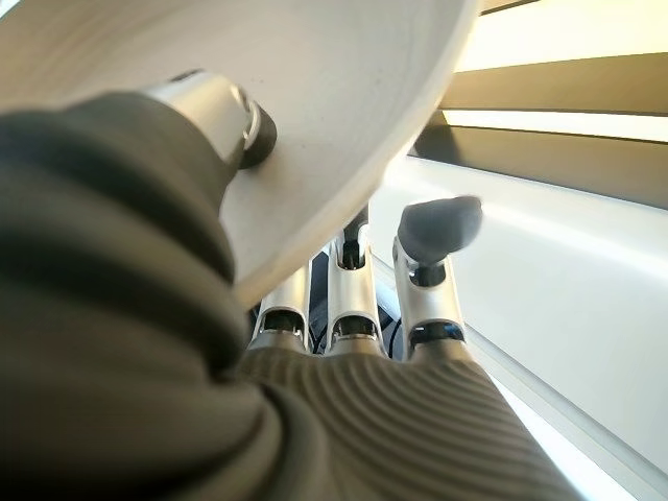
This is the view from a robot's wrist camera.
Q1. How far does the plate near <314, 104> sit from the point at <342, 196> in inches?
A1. Around 2.1 in.

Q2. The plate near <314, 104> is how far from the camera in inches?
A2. Around 4.8 in.

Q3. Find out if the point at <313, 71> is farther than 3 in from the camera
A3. Yep.

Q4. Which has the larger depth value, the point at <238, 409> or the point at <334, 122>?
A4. The point at <334, 122>.

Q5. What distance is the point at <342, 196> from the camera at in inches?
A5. Around 3.5 in.

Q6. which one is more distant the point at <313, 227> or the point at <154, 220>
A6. The point at <313, 227>.

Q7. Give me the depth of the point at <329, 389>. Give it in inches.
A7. Around 2.5 in.

